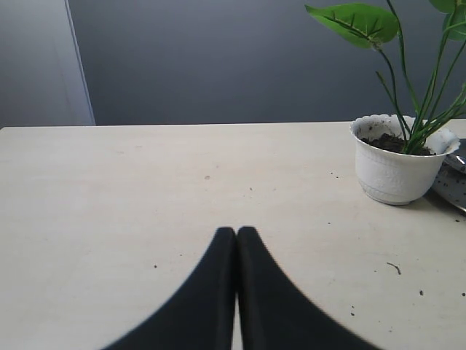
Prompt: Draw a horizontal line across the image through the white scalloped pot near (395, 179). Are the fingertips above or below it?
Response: Below

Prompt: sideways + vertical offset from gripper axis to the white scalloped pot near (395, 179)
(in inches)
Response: Right by 8.1in, down by 4.4in

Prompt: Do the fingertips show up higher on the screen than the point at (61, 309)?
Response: Yes

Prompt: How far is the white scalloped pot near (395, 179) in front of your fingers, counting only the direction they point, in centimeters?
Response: 31.7cm

